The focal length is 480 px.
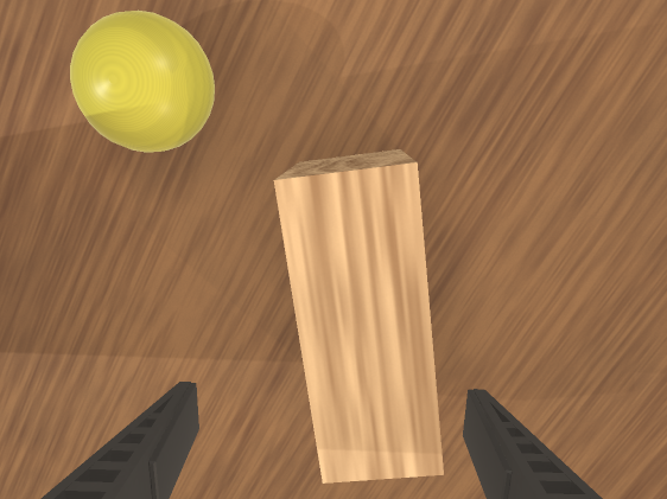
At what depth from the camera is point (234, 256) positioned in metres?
0.251

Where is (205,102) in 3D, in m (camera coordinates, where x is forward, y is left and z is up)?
(0.199, 0.053, 0.061)

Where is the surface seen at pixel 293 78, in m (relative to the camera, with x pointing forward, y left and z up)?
(0.226, 0.019, 0.081)

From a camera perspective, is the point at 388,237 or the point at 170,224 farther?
the point at 170,224

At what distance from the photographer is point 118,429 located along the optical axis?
28.4cm

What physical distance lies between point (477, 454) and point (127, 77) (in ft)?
0.557

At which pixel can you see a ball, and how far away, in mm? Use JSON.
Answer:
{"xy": [143, 81], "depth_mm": 177}

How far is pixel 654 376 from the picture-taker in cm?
25.7

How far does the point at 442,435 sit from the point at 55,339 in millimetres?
226

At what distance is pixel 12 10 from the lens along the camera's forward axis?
0.225m

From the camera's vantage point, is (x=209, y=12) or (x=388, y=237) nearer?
(x=388, y=237)

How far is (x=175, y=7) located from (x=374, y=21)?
0.304ft

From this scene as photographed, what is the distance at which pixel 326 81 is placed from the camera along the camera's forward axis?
22.6cm

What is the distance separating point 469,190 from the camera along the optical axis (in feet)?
0.773

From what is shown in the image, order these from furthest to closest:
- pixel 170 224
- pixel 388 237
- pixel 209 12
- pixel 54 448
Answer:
pixel 54 448 → pixel 170 224 → pixel 209 12 → pixel 388 237

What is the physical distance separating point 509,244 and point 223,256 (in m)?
0.147

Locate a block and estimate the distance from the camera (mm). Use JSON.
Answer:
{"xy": [363, 313], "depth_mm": 178}

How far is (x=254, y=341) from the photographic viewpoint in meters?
0.264

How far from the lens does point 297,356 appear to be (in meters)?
0.265
